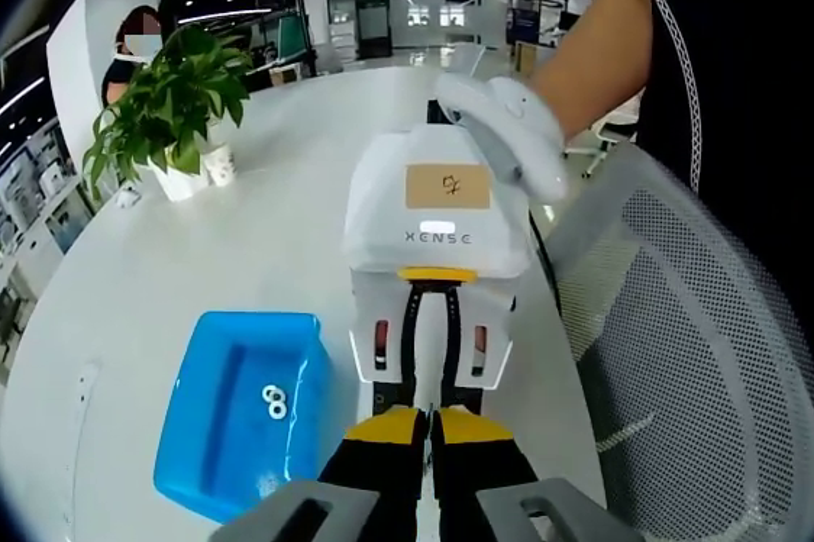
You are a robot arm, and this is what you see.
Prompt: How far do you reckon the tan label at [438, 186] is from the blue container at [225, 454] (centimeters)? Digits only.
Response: 26

